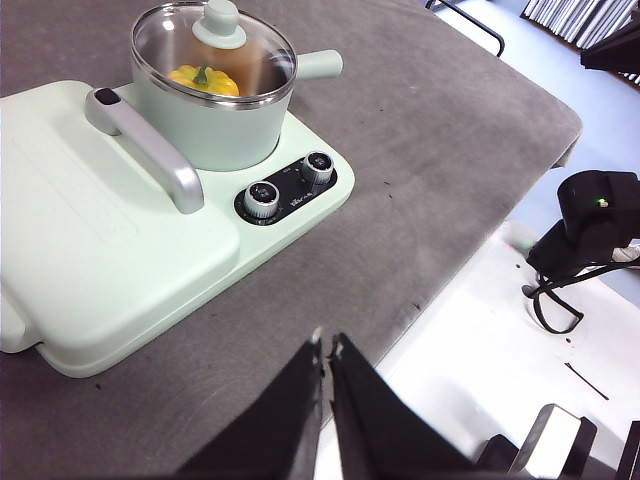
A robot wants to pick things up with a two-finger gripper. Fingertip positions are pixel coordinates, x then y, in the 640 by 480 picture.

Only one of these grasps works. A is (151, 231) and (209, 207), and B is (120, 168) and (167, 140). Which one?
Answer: B

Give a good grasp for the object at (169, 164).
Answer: [[133, 185], [191, 158]]

